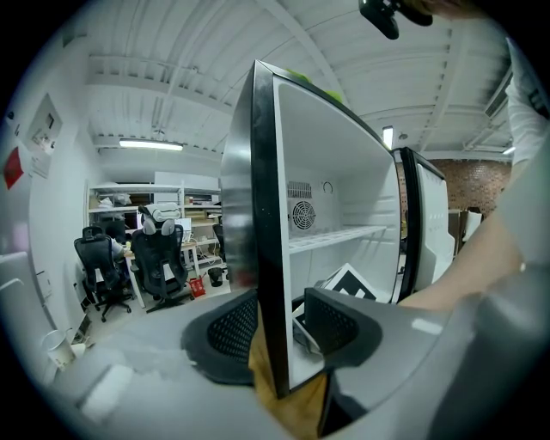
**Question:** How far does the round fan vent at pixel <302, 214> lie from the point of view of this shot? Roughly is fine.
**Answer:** 14 in

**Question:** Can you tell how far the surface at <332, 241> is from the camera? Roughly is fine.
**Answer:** 8 in

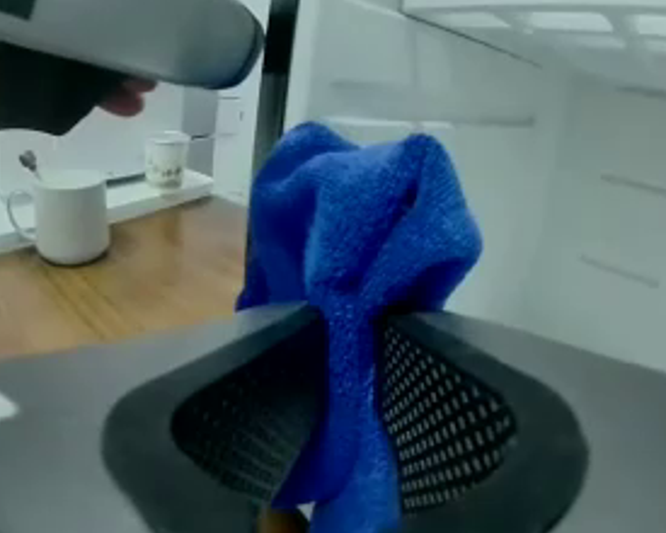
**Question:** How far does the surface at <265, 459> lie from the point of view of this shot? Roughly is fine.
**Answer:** 4 in

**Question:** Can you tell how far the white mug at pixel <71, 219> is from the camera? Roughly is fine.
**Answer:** 14 in

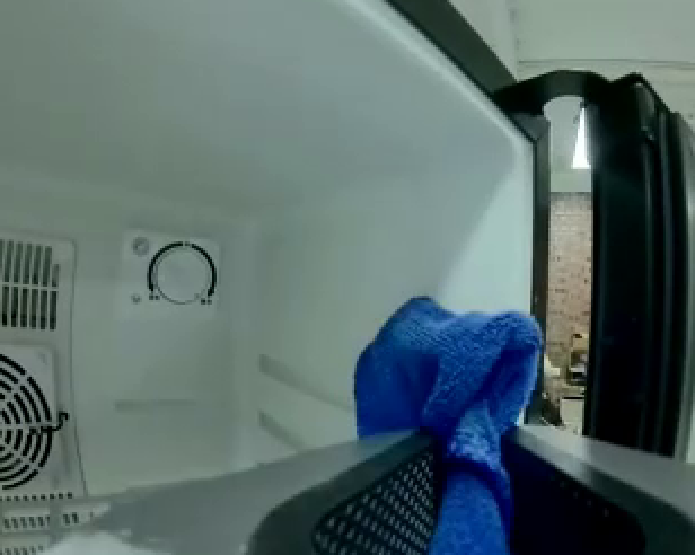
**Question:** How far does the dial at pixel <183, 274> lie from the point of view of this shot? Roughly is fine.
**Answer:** 9 in

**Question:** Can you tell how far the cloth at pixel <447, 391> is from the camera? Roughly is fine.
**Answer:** 4 in

